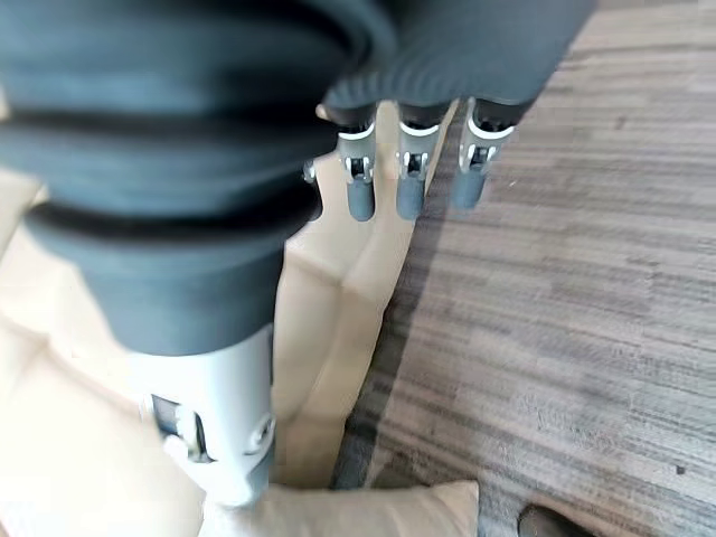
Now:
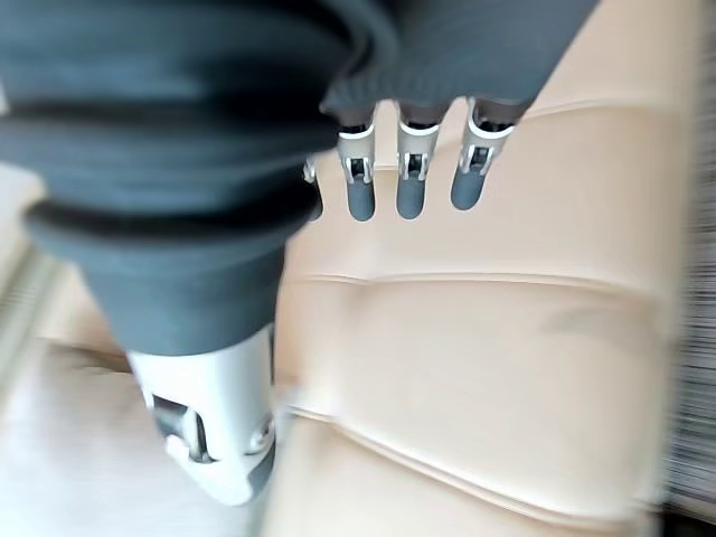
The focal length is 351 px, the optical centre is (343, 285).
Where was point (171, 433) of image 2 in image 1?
on the gripper
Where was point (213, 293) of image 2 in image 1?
on the gripper
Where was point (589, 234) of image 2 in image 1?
hidden
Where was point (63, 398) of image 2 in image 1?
out of view
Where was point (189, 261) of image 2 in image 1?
on the gripper
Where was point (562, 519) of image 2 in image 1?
hidden
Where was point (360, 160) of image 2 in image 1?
on the gripper
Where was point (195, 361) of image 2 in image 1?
on the gripper
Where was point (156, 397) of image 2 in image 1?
on the gripper
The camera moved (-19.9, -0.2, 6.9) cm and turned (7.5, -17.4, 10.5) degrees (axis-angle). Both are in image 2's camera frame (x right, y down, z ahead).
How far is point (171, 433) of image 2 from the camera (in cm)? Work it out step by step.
Match in image 1: it moves with the camera, so can't triangulate
Depth by eye ≈ 7.7 cm
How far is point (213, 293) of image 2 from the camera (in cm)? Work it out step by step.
Match in image 1: it moves with the camera, so can't triangulate
Depth by eye ≈ 5.9 cm
